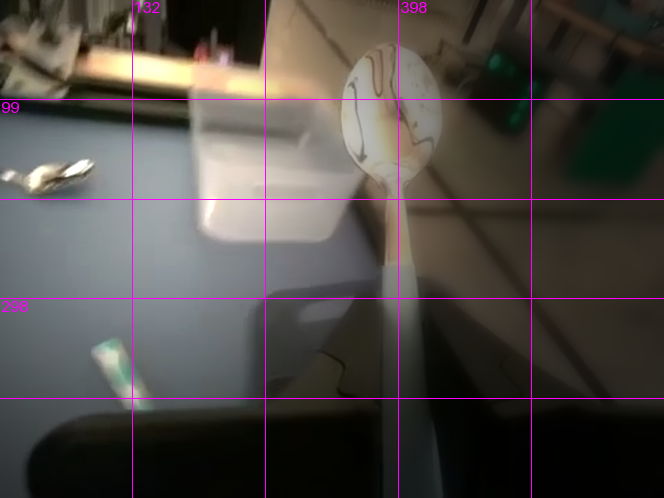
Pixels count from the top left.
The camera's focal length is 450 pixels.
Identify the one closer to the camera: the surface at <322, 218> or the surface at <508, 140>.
The surface at <322, 218>.
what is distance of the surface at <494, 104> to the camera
3.15 meters.
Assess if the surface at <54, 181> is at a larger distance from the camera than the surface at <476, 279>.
No.
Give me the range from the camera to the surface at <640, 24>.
2.60 meters.
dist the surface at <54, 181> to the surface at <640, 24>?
3.30 meters.
